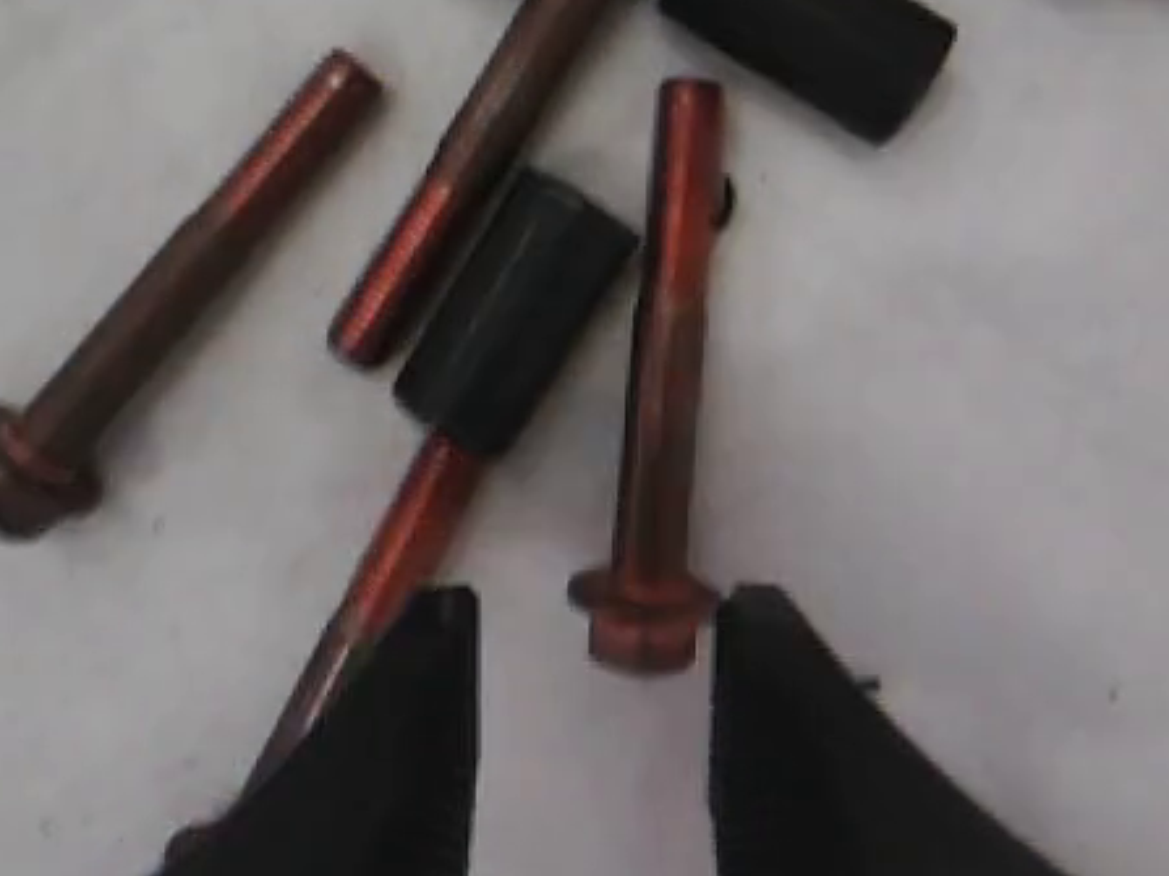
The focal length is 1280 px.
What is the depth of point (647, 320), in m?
0.166
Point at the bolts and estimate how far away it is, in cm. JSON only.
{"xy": [665, 341], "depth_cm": 16.5}
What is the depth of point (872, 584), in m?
0.177
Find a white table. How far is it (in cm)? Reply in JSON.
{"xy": [1107, 495], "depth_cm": 17.5}
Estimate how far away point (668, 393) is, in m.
0.164
